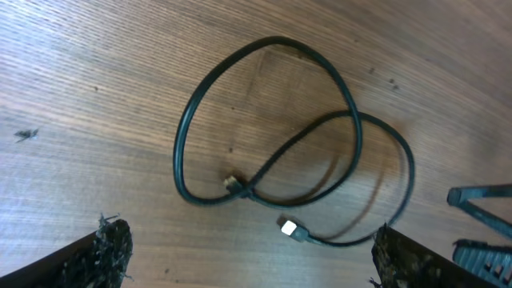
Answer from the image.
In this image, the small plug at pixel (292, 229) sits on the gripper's right.
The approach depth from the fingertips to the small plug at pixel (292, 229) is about 0.120 meters.
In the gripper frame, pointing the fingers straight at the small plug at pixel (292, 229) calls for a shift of 0.036 meters to the right and 0.113 meters down.
